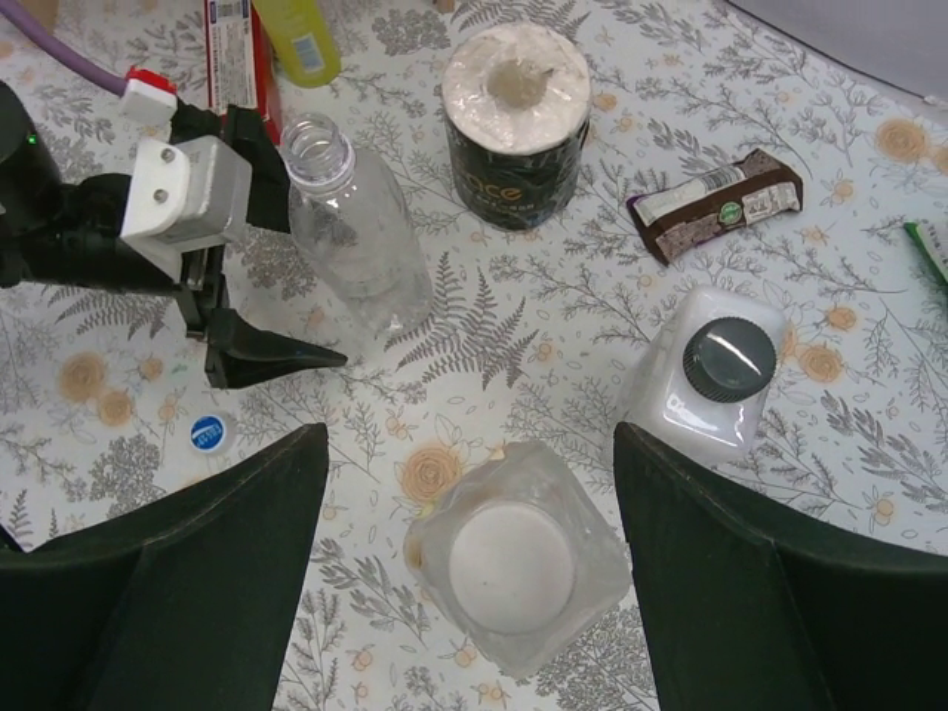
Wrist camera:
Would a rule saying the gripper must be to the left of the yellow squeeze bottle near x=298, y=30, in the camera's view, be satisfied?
no

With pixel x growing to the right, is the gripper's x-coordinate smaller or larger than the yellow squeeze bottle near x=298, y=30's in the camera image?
larger

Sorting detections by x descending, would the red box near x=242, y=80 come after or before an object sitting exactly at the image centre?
after

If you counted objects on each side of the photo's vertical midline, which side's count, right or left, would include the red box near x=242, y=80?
left

